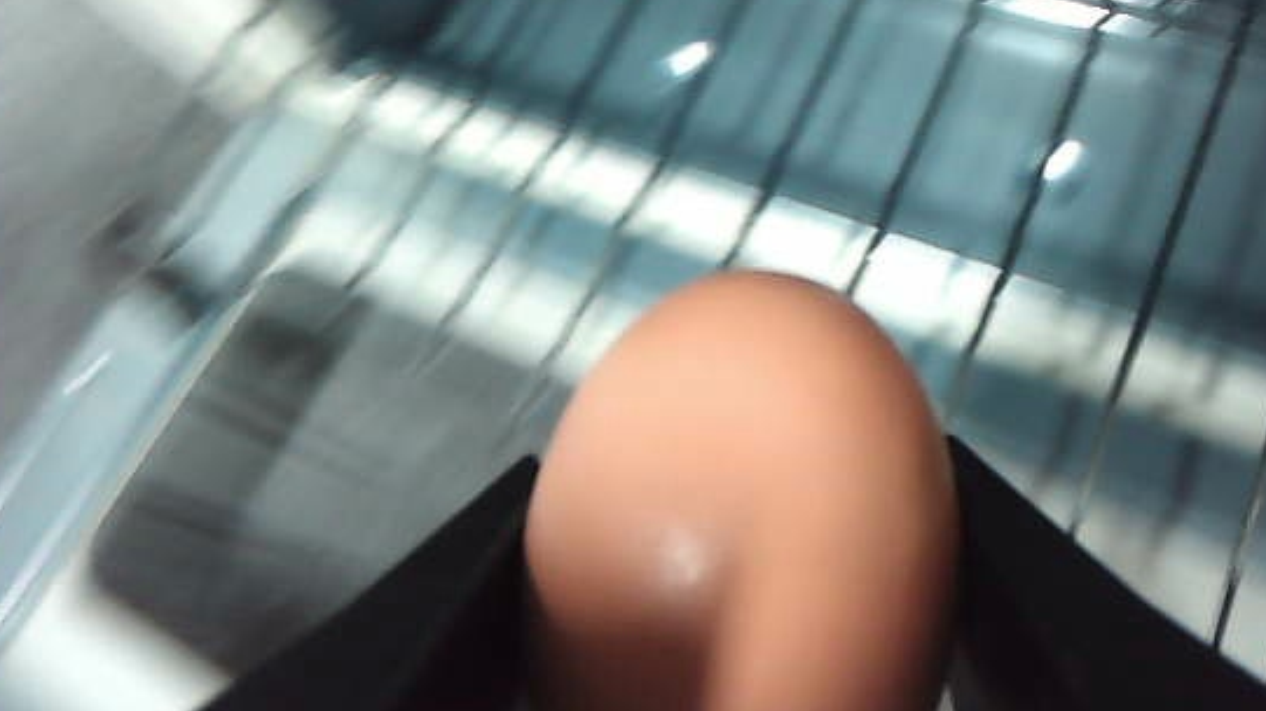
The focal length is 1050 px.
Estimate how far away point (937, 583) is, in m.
0.091
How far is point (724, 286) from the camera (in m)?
0.107
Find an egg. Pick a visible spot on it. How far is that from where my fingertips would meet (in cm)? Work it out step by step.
Where the fingertips would meet: pixel (743, 479), depth ≈ 12.3 cm
Egg: pixel (740, 534), depth ≈ 8.6 cm
Ahead = object depth - fingertip depth = 8.6 - 12.3 = -3.7 cm
Right of the fingertips ≈ -0.1 cm
Down from the fingertips ≈ -0.4 cm
Distance = √(ahead² + right² + down²) = √((-3.7)² + (-0.1)² + (-0.4)²) = 3.7 cm
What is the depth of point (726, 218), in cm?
25.8
